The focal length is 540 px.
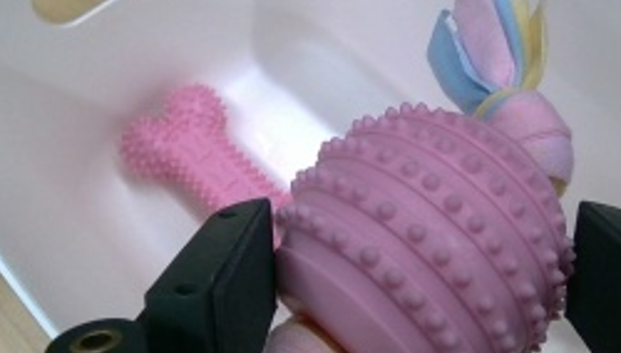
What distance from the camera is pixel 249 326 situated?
0.270ft

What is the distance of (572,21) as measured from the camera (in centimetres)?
18.5

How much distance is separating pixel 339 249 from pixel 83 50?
0.198m

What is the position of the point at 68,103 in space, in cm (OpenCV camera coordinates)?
(-10.5, -3.1, 25.6)

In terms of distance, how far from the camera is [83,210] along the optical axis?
27.2 cm

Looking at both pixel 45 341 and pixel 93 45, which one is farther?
pixel 45 341

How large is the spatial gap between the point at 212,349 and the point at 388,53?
23.8 cm

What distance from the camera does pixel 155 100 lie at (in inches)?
11.52

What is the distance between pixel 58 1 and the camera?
1.163 ft

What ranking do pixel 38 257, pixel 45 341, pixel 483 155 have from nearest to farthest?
1. pixel 483 155
2. pixel 38 257
3. pixel 45 341

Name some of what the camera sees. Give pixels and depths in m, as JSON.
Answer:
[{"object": "pink rubber bone", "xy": [194, 147], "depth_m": 0.270}, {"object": "pink studded ball toy", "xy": [426, 232], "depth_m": 0.083}]

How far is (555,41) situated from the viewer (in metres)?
0.195

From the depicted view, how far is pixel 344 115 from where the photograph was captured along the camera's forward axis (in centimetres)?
30.2

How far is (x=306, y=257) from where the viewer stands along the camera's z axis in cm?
9.1

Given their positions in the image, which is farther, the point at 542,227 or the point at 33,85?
the point at 33,85

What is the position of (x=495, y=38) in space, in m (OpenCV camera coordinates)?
(0.039, -0.029, 0.111)

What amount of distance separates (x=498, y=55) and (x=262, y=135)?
202 mm

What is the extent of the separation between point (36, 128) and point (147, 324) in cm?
20.0
